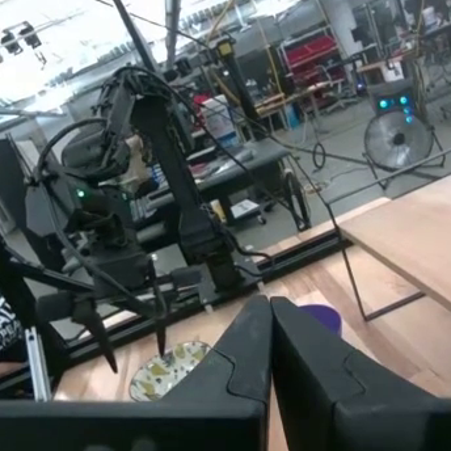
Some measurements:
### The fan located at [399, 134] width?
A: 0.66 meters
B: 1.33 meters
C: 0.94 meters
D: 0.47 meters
D

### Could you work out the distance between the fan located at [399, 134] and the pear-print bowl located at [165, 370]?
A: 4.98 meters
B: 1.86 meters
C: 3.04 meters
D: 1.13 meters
C

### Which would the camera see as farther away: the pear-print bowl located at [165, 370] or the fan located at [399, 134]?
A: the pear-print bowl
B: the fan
B

